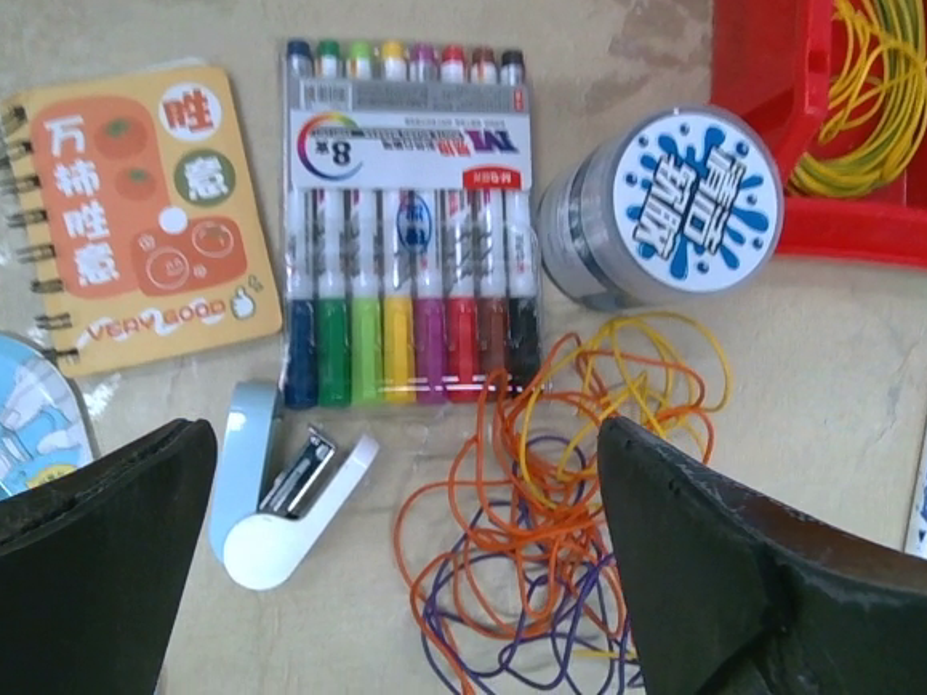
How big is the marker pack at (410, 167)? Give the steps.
True size ≈ 14.2 cm
Edges: (410, 41), (412, 402)
Apparent size = √((412 - 410)² + (402 - 41)²) = 361 px
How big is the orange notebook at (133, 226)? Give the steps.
True size ≈ 10.3 cm
Edges: (100, 80), (164, 358)
Apparent size = √((164 - 100)² + (358 - 80)²) = 285 px
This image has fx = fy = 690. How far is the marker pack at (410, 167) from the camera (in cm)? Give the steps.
Distance from the camera = focal length × true size / apparent size = 690 × 14.2 / 361 = 27.1 cm
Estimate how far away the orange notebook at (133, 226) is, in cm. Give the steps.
Distance from the camera = focal length × true size / apparent size = 690 × 10.3 / 285 = 24.9 cm
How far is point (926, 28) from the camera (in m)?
0.30
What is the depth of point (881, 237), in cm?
26.8
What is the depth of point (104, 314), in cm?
24.4
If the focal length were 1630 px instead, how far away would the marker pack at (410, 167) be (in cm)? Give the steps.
Distance from the camera = focal length × true size / apparent size = 1630 × 14.2 / 361 = 64.1 cm
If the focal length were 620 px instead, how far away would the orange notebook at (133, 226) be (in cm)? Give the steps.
Distance from the camera = focal length × true size / apparent size = 620 × 10.3 / 285 = 22.4 cm
